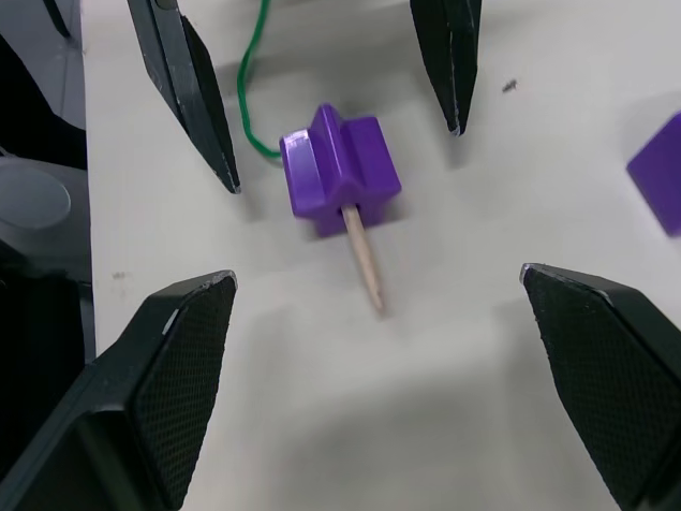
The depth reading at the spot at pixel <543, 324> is 0.094 m.
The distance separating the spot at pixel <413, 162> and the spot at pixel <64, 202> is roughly 0.295 m.
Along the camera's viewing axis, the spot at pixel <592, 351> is 0.075 m out.
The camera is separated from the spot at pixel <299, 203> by 0.129 m.
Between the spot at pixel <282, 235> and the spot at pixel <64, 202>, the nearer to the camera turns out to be the spot at pixel <282, 235>.
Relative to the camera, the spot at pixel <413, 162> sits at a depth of 0.153 m.
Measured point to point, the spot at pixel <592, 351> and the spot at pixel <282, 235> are 0.100 m apart.
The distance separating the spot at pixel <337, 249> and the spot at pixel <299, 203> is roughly 0.023 m.
